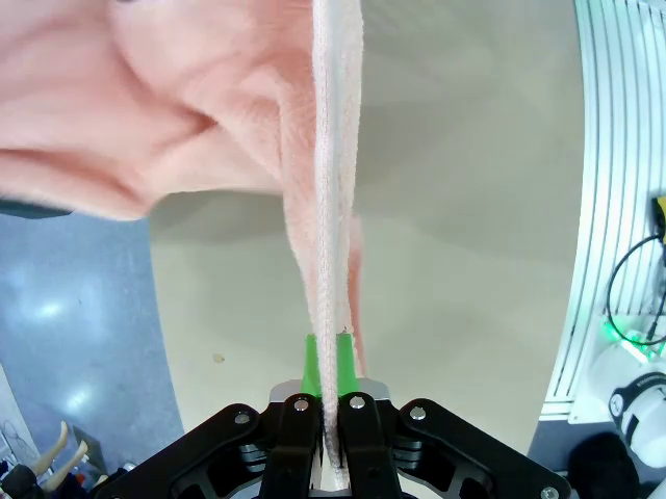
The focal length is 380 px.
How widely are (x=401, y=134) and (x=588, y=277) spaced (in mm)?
429

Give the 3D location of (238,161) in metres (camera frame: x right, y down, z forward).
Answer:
(-0.109, -0.111, 0.425)

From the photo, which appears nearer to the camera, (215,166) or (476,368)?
(215,166)

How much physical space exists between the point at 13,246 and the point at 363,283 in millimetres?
2514

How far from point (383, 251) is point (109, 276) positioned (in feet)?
5.56

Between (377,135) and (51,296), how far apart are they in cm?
226.5

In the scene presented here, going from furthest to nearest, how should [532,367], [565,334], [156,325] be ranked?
[156,325]
[565,334]
[532,367]

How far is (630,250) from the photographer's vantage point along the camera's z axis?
52.4cm

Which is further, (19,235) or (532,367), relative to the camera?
(19,235)

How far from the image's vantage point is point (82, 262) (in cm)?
169.8

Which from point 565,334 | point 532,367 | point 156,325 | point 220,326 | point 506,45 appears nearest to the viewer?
point 506,45

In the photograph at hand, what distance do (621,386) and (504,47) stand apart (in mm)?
561

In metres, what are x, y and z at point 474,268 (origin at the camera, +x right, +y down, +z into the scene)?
(0.177, 0.016, 0.446)

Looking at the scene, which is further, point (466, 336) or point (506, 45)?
point (466, 336)

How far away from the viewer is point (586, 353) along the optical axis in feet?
1.92

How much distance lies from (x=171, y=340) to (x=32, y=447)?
3288mm

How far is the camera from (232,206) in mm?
488

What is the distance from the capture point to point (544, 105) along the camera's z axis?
379mm

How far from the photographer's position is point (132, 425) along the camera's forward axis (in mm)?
1923

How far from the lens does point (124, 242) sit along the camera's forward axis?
1.61 m

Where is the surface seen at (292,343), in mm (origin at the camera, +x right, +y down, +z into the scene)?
(-54, 123, 518)

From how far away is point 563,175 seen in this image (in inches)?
15.55

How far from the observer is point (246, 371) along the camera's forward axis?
548 millimetres
